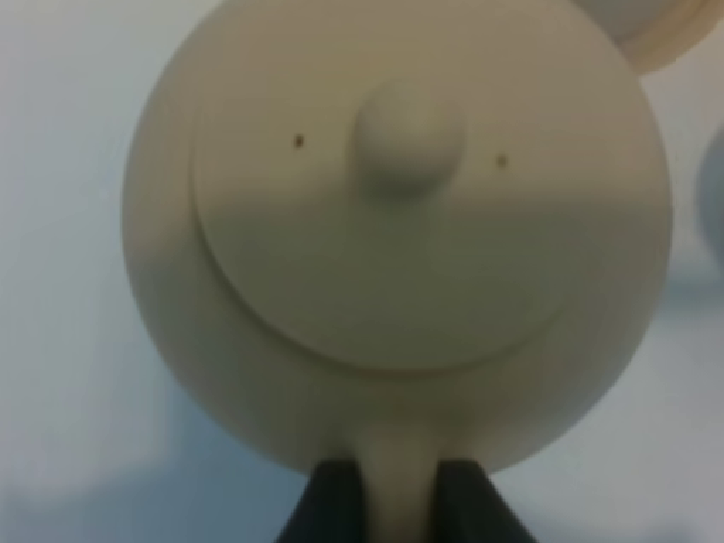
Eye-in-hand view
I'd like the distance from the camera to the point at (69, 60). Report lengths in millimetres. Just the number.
231
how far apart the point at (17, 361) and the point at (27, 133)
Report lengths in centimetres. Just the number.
6.2
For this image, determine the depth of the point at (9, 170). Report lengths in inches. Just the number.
9.4
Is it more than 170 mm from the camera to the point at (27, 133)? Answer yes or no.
yes
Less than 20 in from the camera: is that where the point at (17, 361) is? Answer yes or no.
yes
